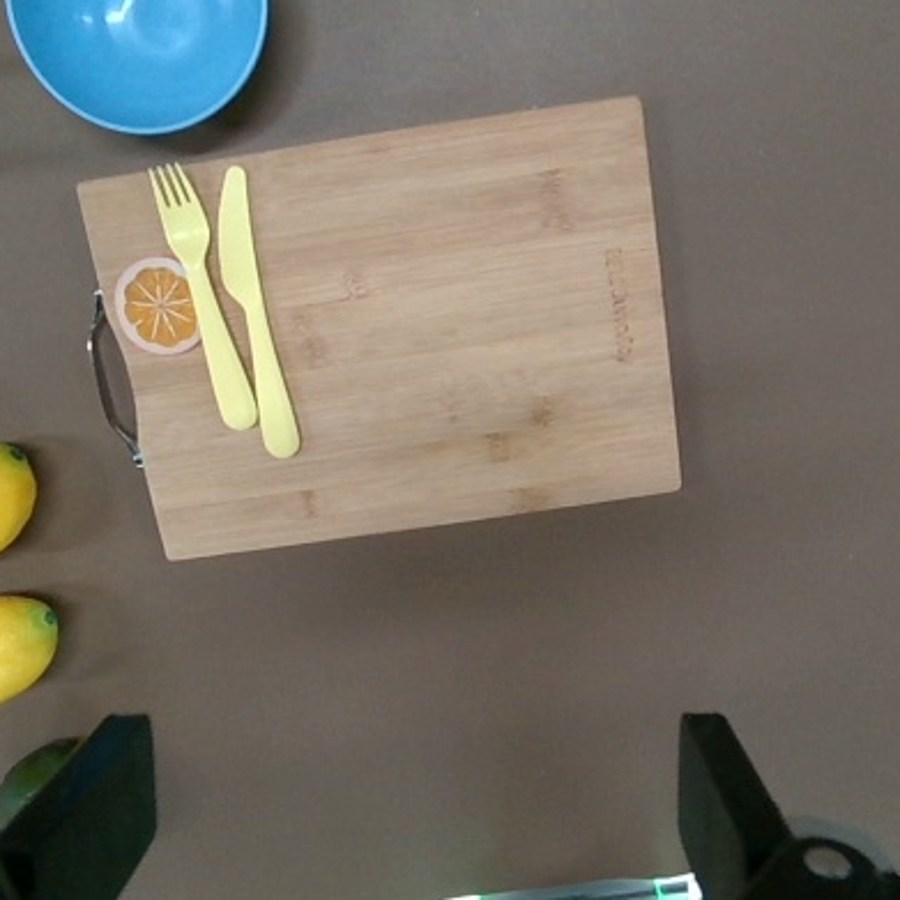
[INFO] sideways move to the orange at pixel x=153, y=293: 17.9 cm to the left.
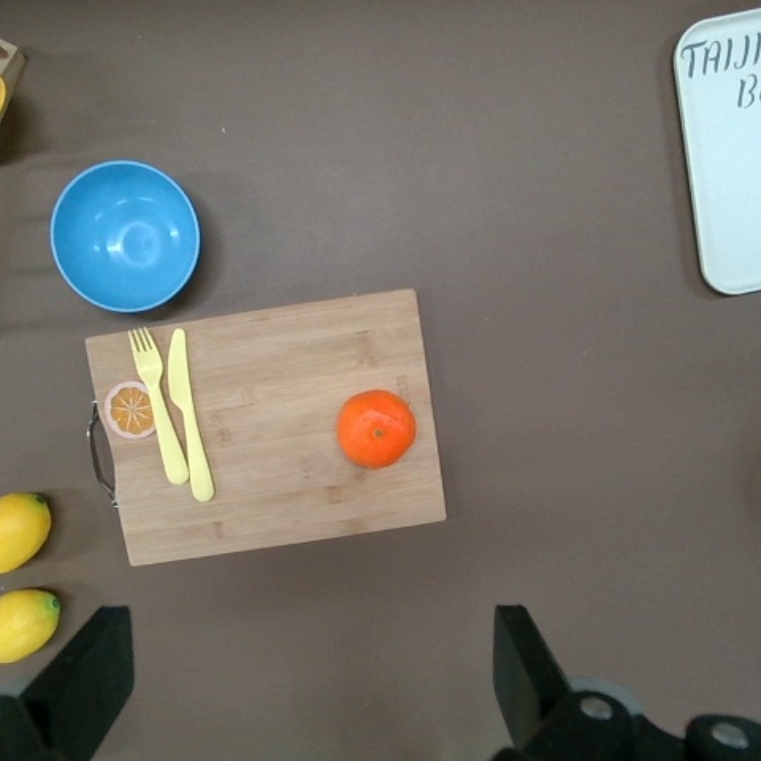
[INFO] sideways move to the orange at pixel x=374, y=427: 2.9 cm to the right.
